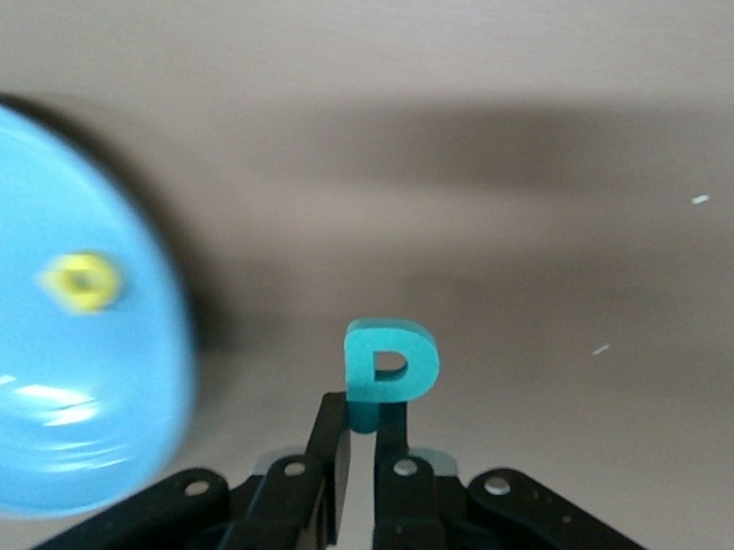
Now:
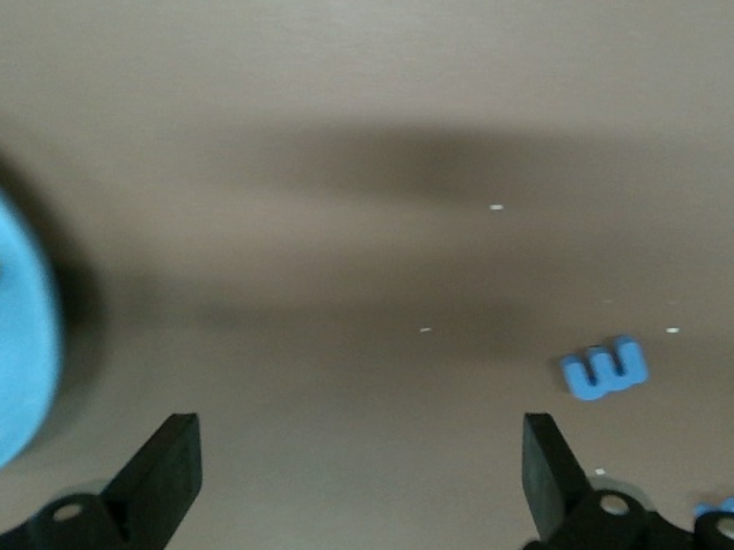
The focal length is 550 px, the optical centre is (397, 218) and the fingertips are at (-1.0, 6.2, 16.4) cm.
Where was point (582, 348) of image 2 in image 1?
out of view
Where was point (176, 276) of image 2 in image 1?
[303, 286]
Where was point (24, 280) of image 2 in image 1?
[152, 292]
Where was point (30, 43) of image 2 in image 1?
[149, 26]
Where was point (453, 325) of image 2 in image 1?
[637, 345]
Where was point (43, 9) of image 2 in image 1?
out of view
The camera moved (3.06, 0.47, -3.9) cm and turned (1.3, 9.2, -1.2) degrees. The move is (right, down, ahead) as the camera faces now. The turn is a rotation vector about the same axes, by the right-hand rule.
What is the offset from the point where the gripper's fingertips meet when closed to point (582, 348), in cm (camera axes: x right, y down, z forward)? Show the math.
In image 1: out of view, so can't triangulate
Estimated depth ~ 26.7 cm
Right of the camera = (x - centre x) * depth / focal length = (582 - 397) * 26.7 / 550 = 9.0 cm
Down from the camera = (y - centre y) * depth / focal length = (348 - 218) * 26.7 / 550 = 6.3 cm
From the fingertips = (right, down, depth) - fingertips = (9.0, 6.3, 26.7) - (-1.0, 6.2, 16.4) = (10.0, 0.1, 10.3) cm
Is that point where the fingertips would close? no
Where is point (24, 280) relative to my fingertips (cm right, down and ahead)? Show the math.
In image 1: (152, 292)
Lens distortion: small
Without the rotation = (152, 292) rotated by (-1.3, -9.2, 1.2) degrees = (34, 306)
Disparity in y = 306 - 280 = 26 px
Pixels from centre = 306 - 218 = 88 px
Depth = (focal length * move down - pixels from centre * move ahead) / disparity = (550 * 0.47 - 88 * (-3.9)) / 26 = (258.5 - (-343.2)) / 26 = 601.7 / 26 = 23.1 cm
Right of the camera ~ -15.9 cm
Down from the camera ~ 2.7 cm
From the fingertips = (right, down, depth) - fingertips = (-15.9, 2.7, 23.1) - (-1.0, 6.2, 16.4) = (-14.9, -3.5, 6.7) cm
Is that point where the fingertips would close? no
